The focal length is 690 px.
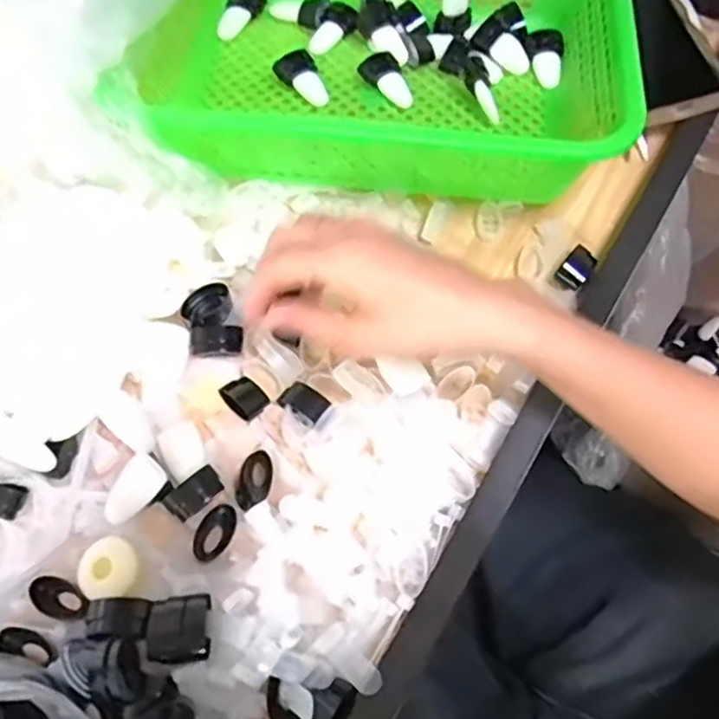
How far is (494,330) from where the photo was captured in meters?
0.35

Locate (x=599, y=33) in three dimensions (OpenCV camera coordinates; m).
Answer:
(0.181, -0.245, 0.516)

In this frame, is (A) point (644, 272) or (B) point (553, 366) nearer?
(B) point (553, 366)

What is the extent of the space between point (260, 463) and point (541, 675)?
255mm

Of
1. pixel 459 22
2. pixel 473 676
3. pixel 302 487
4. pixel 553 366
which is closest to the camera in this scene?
pixel 553 366

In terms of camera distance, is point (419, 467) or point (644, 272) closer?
point (419, 467)

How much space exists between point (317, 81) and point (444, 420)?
30.3cm

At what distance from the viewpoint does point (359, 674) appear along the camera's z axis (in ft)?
1.16

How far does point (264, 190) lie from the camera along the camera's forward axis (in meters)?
0.52

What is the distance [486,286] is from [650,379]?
99 millimetres

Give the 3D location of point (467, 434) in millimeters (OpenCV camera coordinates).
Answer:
(67, 47, 427)

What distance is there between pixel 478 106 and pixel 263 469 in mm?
338

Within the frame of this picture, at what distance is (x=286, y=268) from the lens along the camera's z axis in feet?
1.18

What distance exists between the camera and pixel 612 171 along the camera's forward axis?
52.9cm

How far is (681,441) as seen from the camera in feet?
1.19

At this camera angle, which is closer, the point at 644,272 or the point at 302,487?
the point at 302,487

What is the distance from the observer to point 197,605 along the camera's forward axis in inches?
14.61

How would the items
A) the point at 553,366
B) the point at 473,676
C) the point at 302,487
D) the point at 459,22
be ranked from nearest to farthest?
1. the point at 553,366
2. the point at 302,487
3. the point at 473,676
4. the point at 459,22

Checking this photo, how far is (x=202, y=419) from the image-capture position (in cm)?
43.9

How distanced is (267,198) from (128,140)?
0.378 feet

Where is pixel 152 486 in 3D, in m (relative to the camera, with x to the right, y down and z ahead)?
(-0.119, 0.073, 0.396)

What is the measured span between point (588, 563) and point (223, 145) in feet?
1.30

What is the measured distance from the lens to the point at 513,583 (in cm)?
52.5
